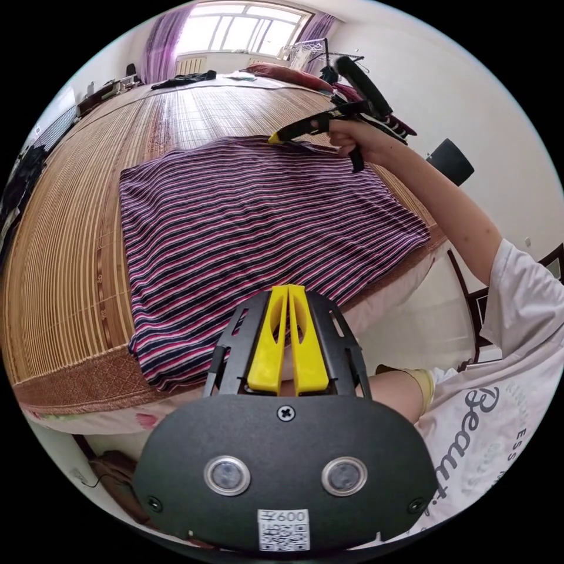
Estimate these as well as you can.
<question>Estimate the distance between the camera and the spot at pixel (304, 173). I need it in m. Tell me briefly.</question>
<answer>Maybe 0.315 metres.</answer>
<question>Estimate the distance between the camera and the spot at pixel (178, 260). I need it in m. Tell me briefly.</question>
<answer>Maybe 0.175 metres.</answer>
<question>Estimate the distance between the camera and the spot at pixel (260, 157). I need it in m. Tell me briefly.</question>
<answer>Maybe 0.289 metres.</answer>
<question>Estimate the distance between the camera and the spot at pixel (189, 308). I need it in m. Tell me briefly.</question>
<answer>Maybe 0.169 metres.</answer>
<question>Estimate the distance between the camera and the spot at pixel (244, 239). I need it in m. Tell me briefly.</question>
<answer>Maybe 0.217 metres.</answer>
